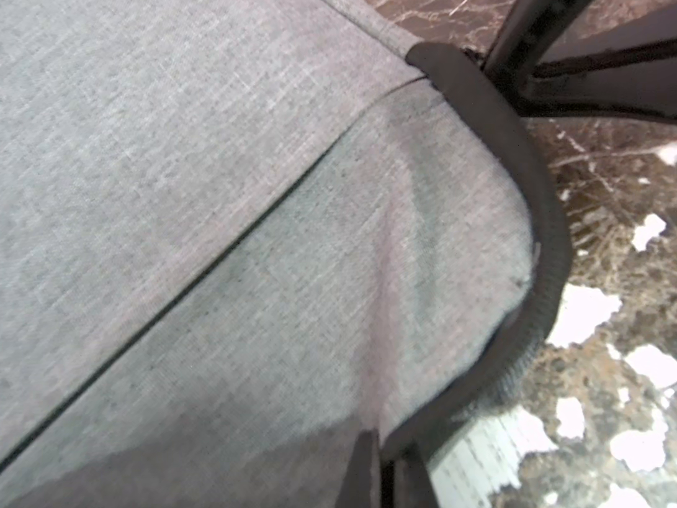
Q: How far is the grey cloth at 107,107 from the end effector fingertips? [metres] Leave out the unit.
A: 0.12
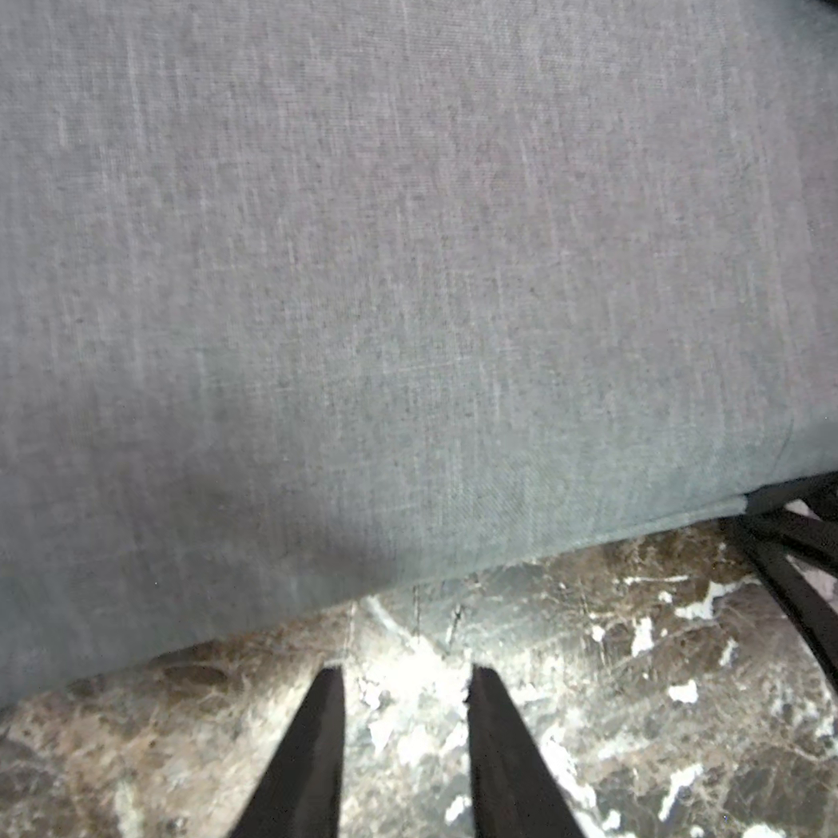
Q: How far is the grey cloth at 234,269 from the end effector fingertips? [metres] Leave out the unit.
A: 0.08
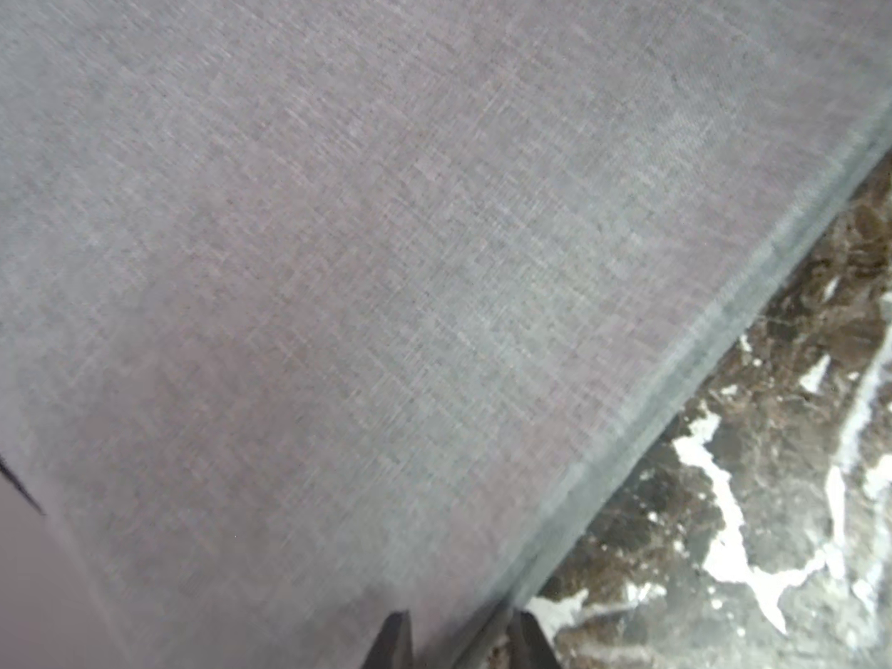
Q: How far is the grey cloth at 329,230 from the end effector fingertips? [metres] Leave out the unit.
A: 0.09
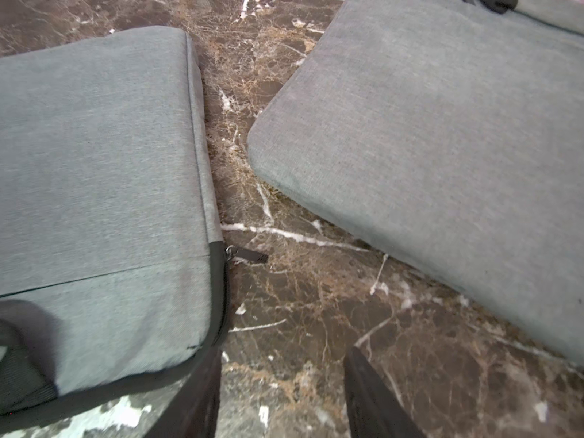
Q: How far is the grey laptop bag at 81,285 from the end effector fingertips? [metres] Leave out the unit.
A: 0.16
